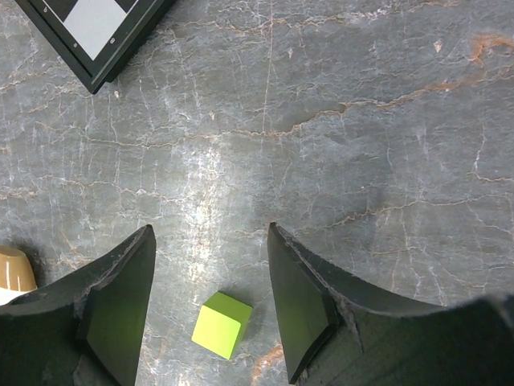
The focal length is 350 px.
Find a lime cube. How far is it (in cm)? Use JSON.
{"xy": [222, 325], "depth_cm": 19.6}
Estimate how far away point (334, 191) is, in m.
0.19
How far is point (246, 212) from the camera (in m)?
0.21
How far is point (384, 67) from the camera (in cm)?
17.9
